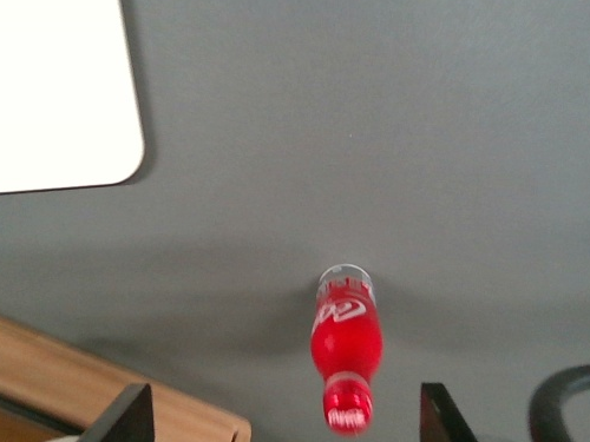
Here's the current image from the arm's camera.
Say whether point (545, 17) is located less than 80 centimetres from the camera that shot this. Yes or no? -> yes
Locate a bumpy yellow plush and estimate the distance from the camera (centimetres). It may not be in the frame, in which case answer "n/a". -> n/a
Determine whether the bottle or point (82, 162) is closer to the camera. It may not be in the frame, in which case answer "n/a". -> bottle
